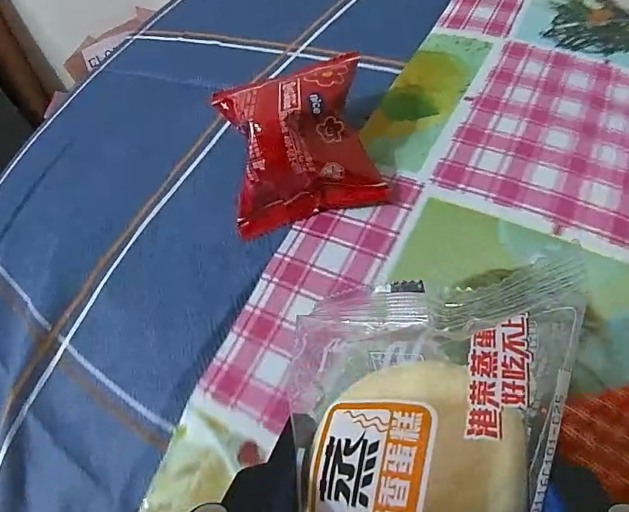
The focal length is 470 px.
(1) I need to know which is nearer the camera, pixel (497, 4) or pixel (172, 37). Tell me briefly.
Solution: Checking pixel (497, 4) against pixel (172, 37), the one with less depth is pixel (497, 4).
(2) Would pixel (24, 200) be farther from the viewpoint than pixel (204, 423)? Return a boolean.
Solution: true
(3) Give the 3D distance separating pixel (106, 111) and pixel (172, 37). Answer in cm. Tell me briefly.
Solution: Measured in 3D, the distance from pixel (106, 111) to pixel (172, 37) is 9.2 cm.
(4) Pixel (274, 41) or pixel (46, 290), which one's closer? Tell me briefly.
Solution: Looking at pixel (46, 290) and pixel (274, 41), the camera sits closer to pixel (46, 290).
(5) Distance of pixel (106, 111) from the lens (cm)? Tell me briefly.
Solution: In camera coordinates, pixel (106, 111) has a depth of 32.5 cm.
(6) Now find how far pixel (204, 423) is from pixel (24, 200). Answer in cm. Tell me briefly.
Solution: The real-world distance between pixel (24, 200) and pixel (204, 423) is approximately 23.3 cm.
